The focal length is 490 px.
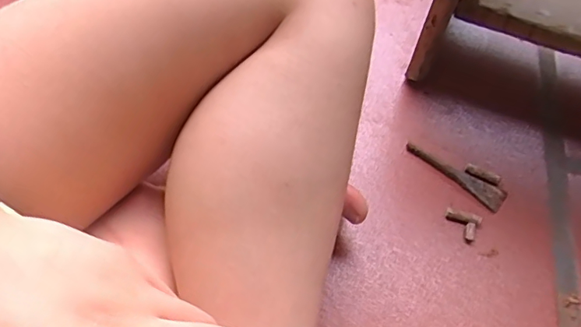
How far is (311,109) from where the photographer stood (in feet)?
0.972

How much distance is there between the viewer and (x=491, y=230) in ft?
1.444

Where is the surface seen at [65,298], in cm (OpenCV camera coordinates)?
(-7.6, 4.6, 16.8)

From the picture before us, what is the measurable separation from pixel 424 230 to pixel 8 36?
34.7cm

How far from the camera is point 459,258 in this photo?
419mm

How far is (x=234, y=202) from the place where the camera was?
0.284 meters

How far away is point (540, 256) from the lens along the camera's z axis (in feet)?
1.413

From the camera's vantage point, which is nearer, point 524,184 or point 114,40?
point 114,40

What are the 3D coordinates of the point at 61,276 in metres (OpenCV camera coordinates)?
(-0.080, 0.039, 0.172)

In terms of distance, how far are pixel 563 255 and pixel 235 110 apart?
0.325 m

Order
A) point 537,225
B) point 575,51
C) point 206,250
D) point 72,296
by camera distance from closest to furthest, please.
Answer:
point 72,296, point 206,250, point 537,225, point 575,51

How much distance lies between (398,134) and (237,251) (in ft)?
0.876

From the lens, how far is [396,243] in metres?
0.422

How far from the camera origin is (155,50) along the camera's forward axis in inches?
11.94

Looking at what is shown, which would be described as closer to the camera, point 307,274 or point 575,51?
point 307,274

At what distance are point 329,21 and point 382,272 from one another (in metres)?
0.209

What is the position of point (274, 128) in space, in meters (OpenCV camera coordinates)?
(-0.009, -0.020, 0.290)

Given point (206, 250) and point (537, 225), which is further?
point (537, 225)

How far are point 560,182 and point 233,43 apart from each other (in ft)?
1.182

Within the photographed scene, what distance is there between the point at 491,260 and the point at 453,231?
3.9 cm

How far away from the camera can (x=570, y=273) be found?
42.3 cm

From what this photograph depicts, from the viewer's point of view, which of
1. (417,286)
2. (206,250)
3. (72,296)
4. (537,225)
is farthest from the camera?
(537,225)

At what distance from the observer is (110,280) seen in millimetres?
179
